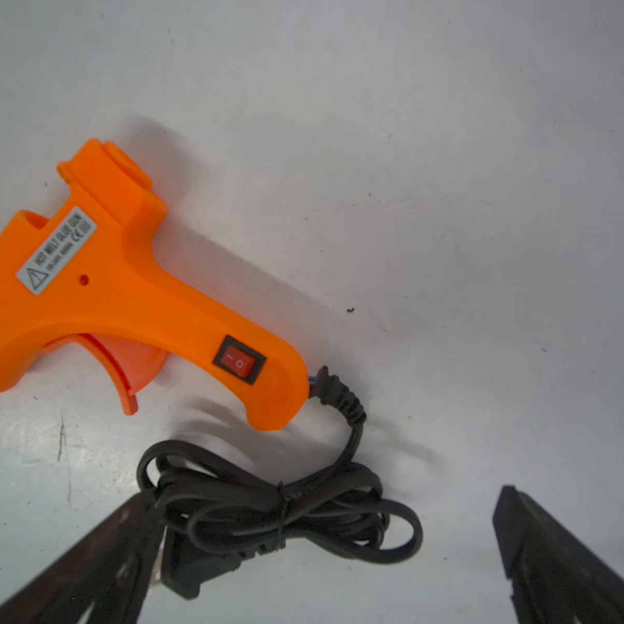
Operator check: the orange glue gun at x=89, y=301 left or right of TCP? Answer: left
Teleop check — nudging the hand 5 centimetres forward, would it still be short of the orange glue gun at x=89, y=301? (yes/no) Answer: no
